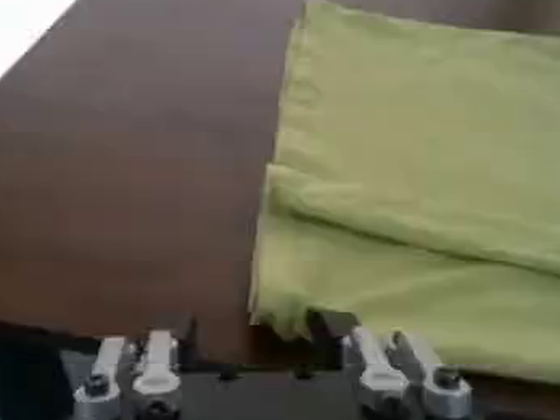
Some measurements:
(1) Distance of the surface at (42, 82) from the lens?
Solution: 38.3 centimeters
(2) What depth would a depth sensor at the camera report for the surface at (335, 200)?
Solution: 29.1 centimeters
(3) Is the surface at (118, 185) nearer to the camera than the surface at (456, 41), or the other way round?
Solution: the surface at (118, 185)
